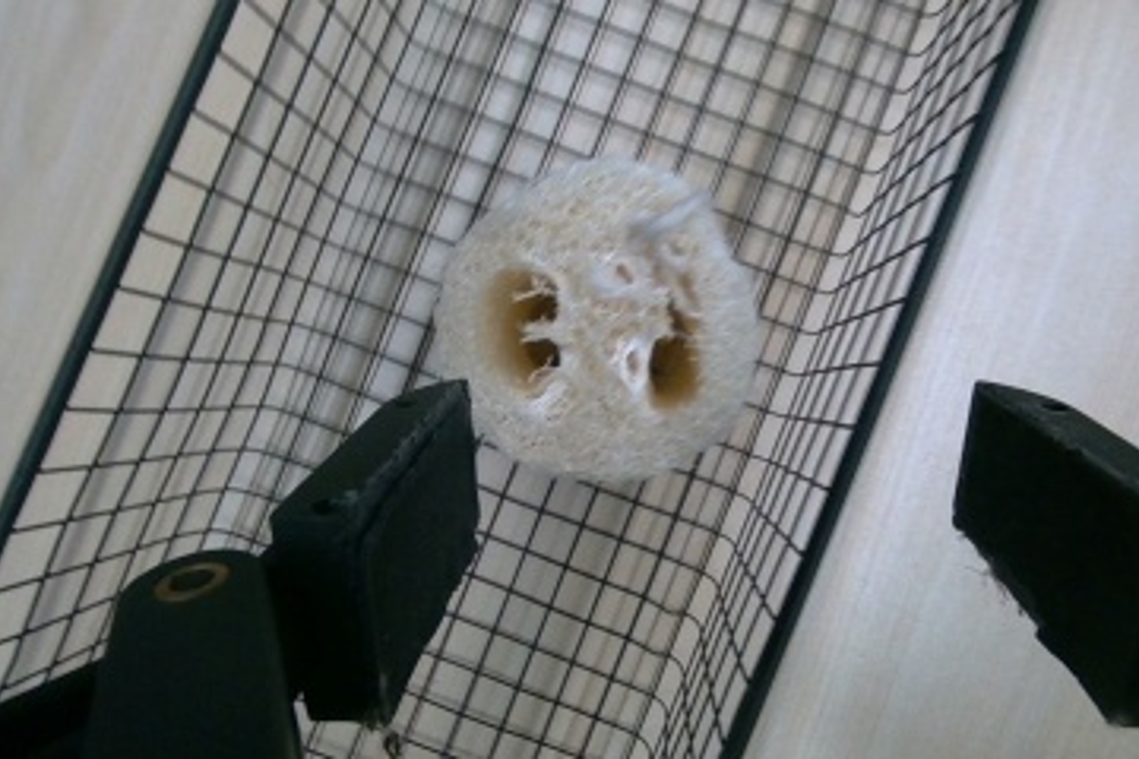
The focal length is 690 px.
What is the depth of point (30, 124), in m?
0.208
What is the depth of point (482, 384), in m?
0.130
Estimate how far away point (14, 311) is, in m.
0.208
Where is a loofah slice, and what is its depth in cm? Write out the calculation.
Location: (599, 327)
Opposite edges: (517, 200), (687, 463)
Size in pixels = √((687 - 517)² + (463 - 200)²) = 313 px
Physical size ≈ 5.8 cm
Depth = focal length × physical size / size in pixels = 690 × 5.8 / 313 = 12.8 cm
